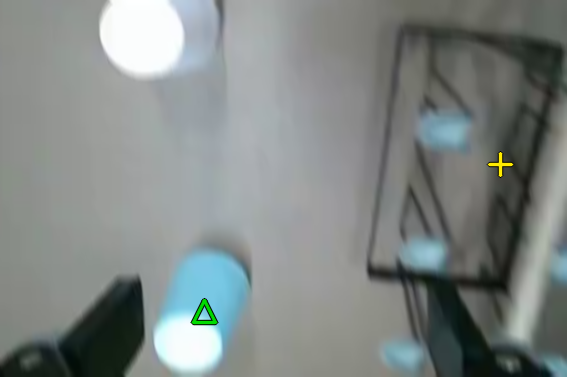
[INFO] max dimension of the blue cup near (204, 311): 10.7 centimeters.
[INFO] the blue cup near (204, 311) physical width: 6.5 centimeters.
